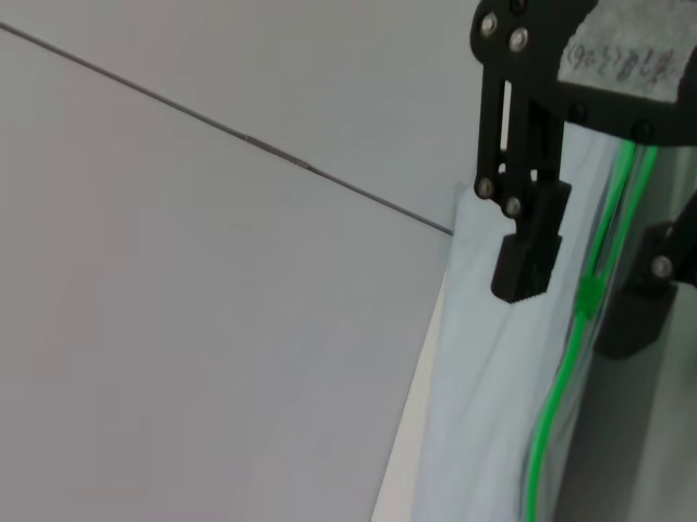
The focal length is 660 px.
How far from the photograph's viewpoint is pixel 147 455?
0.369 m

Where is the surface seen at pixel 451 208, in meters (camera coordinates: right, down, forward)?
(0.074, -0.038, 0.448)

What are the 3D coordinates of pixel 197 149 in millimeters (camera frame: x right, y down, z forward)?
(-87, -69, 403)

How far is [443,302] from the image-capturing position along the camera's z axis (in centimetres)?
42.6

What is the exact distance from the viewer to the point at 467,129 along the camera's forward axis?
18.13 inches

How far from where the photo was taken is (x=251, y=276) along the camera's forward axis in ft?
1.317

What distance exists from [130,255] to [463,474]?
219 mm

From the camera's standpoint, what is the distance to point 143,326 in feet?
1.241

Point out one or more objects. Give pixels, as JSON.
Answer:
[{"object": "slider", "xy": [589, 293]}]

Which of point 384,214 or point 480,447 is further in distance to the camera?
point 384,214

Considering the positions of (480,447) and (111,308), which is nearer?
(480,447)

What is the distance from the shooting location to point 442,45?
0.464 meters

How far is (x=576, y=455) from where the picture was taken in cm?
26.3

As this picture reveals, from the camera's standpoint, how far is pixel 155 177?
0.393 m

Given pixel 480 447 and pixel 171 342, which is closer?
pixel 480 447

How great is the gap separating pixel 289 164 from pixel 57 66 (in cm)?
14.4

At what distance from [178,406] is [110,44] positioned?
217 millimetres

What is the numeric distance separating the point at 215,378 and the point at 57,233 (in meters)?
0.120
